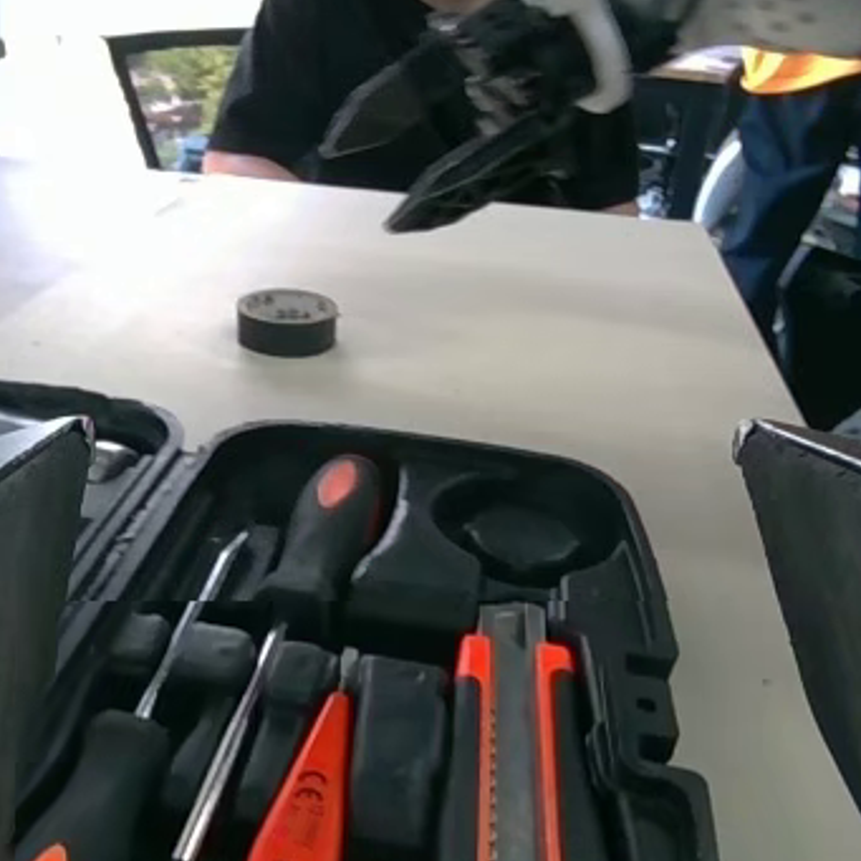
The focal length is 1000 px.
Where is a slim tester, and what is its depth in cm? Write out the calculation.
Position in the image: (291, 852)
Edges: (266, 817), (344, 839)
Span in pixels = √((344 - 266)² + (839 - 817)²) = 81 px
Real span ≈ 1.6 cm
Depth = focal length · real span / span in pixels = 1000 · 1.6 / 81 = 19.8 cm
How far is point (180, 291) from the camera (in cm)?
56.0
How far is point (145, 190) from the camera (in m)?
0.788
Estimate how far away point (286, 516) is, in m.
0.325
